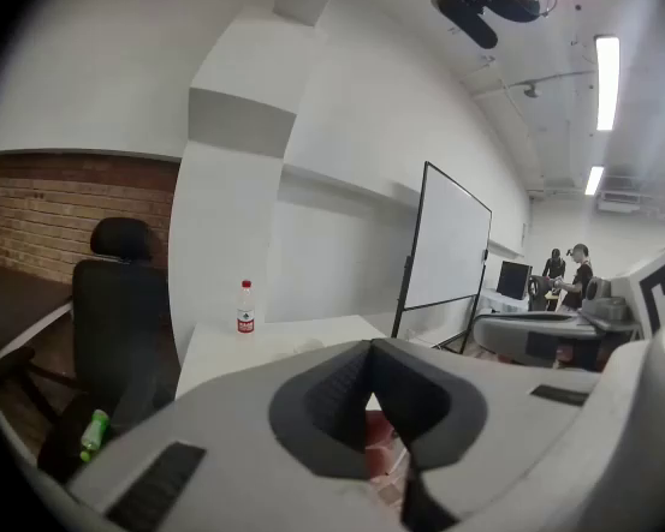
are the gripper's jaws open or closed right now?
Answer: they look closed or nearly closed, with the dark fingers meeting at the top.
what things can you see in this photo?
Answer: there's a gripper, a white table with a bottle on it, a dark office chair with a green item on it, a whiteboard, a brick wall, ceiling lights and people in the background.
What's the as-the-crow-flies distance from the whiteboard @ x=447, y=250 to the spot at pixel x=225, y=201 (inches)? Digits only.
Answer: 48.6
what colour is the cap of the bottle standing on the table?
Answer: the cap is red.
Camera distance of the spot at pixel x=521, y=249 (inches)? Digits only.
Answer: 103.5
